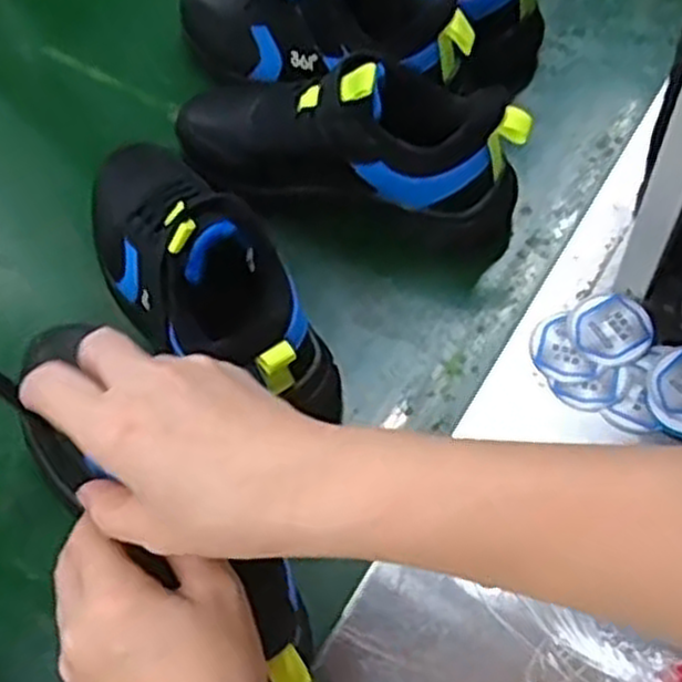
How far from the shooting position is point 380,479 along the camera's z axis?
301mm

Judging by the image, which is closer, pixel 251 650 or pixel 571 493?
pixel 571 493

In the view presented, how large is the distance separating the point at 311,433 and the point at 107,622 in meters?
0.111

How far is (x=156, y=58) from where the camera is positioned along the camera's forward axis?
0.725 m

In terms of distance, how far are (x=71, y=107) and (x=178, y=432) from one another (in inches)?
17.78

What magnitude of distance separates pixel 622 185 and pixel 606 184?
0.015 metres

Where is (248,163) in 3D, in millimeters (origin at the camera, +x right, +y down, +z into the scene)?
(-62, -118, 584)

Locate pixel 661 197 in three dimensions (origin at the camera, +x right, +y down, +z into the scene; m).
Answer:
(0.170, -0.075, 0.456)

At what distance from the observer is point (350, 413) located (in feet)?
1.750

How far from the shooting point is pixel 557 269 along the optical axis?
56.1 centimetres

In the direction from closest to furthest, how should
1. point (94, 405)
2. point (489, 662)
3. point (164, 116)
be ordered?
1. point (94, 405)
2. point (489, 662)
3. point (164, 116)

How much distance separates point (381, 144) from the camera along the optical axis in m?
0.531

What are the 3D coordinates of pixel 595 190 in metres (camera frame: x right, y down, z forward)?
(0.175, -0.102, 0.594)

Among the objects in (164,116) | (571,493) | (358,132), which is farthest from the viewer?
(164,116)

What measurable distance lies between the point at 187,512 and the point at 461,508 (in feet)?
0.321

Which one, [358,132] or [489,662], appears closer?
[489,662]

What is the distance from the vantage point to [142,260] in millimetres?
536

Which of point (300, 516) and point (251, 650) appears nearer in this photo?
point (300, 516)

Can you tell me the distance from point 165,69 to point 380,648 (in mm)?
499

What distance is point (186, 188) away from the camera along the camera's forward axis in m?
0.531

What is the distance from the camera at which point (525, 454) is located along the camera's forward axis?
30.8cm

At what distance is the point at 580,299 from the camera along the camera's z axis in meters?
0.532

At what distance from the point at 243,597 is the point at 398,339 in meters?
0.245
